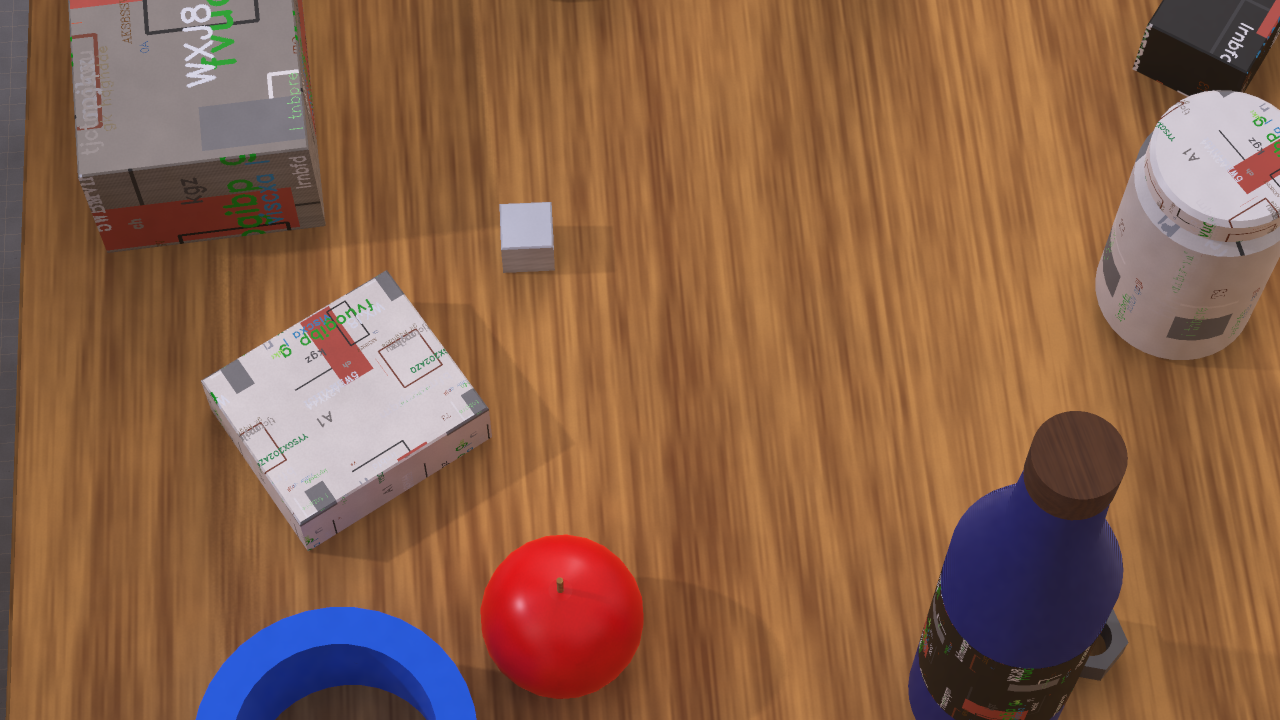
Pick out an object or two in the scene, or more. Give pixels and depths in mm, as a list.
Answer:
- block [527,237]: 1057 mm
- bottle [1026,583]: 837 mm

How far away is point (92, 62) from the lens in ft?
3.42

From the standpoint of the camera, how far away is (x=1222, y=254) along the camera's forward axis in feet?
3.18

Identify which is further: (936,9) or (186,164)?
(936,9)

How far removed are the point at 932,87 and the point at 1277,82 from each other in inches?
5.99

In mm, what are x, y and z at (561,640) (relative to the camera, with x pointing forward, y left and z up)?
(947, 29, -105)

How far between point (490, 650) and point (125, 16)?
30.9cm

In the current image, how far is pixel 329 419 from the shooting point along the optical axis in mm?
1012

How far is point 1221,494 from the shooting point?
103.2 cm

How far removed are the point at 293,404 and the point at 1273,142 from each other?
0.40 meters

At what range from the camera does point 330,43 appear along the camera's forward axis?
3.687 ft

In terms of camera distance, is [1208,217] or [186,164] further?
[186,164]

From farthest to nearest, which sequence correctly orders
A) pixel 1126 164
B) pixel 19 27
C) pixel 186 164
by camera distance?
pixel 19 27
pixel 1126 164
pixel 186 164

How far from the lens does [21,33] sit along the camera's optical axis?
6.057 ft

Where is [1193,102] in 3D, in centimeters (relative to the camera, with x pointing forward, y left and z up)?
(97.6, -21.3, 9.9)

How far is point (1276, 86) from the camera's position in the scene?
111.6cm

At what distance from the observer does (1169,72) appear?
3.628ft
